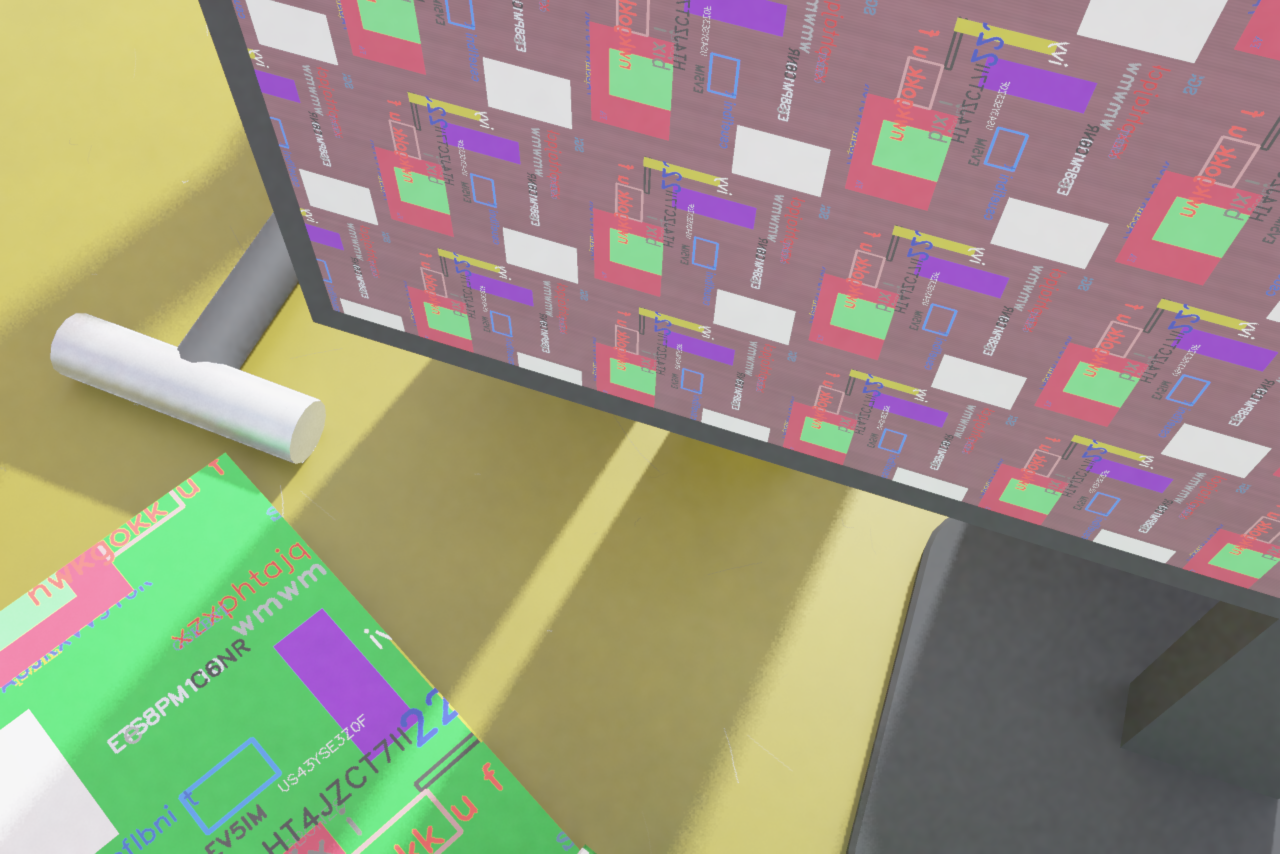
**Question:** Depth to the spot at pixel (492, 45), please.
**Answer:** 0.243 m

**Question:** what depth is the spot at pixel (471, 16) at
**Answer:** 0.239 m

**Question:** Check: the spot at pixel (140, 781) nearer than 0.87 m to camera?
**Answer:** yep

